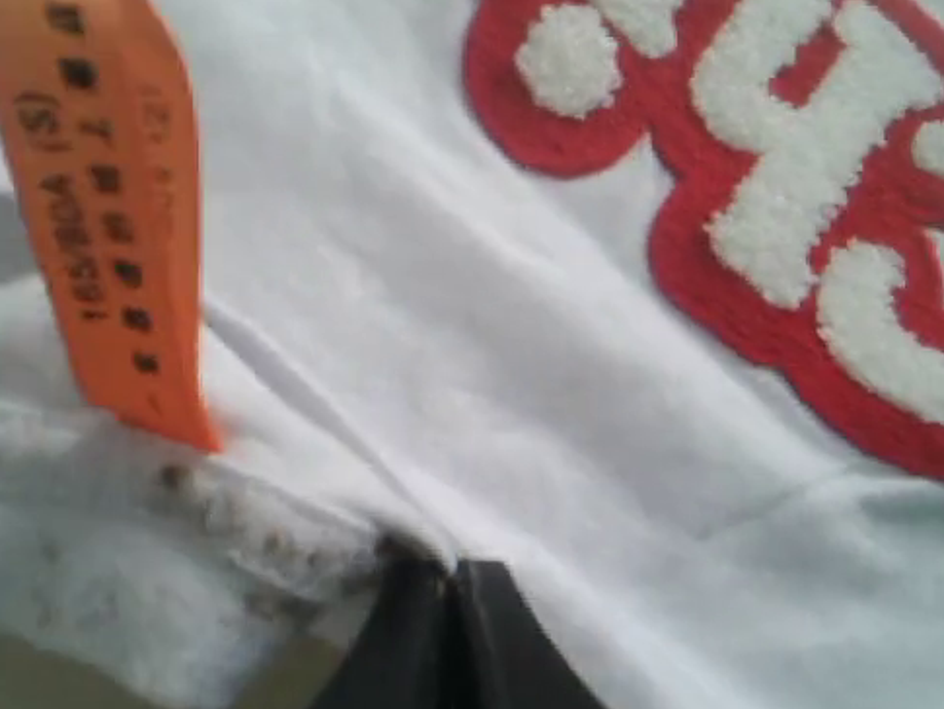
Input: The wrinkled white cotton T-shirt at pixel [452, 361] within 7.9 centimeters of the fingers' ends?
A: Yes B: No
Output: A
